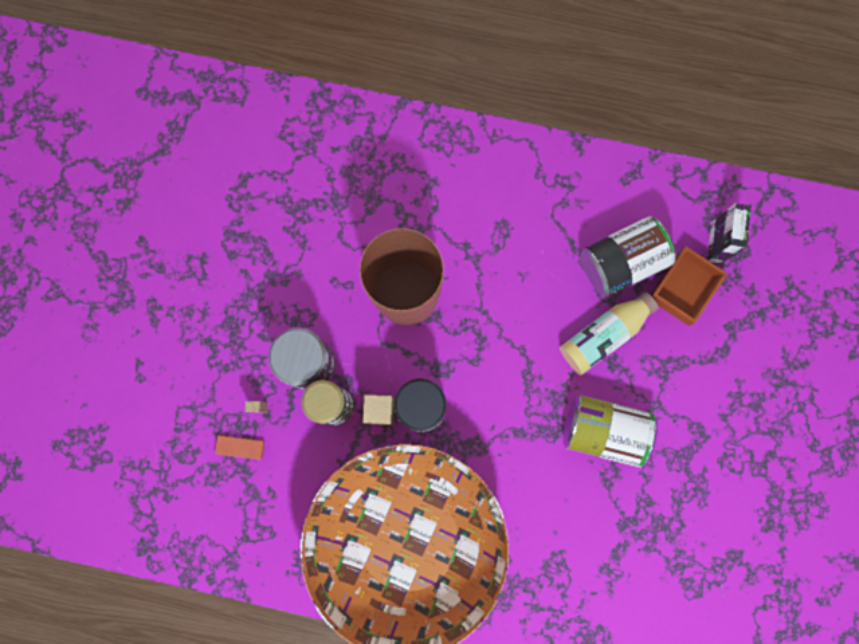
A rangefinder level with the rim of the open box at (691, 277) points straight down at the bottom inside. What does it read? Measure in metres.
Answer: 0.028
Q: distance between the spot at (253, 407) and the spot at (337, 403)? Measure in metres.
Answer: 0.145
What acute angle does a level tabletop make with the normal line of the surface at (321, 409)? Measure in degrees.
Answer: 90
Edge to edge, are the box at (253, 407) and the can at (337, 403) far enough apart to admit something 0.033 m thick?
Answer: yes
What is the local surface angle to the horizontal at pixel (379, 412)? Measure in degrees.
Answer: 0
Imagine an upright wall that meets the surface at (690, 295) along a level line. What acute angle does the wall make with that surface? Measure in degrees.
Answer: 90
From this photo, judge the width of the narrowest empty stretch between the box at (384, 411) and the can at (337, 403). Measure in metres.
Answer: 0.023
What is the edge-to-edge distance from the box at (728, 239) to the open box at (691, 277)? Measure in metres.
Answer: 0.009
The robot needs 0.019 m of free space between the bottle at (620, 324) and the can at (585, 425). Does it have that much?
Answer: yes
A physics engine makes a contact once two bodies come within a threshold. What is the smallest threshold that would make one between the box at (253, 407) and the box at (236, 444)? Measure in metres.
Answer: 0.037
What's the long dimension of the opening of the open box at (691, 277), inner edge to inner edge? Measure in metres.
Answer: 0.076
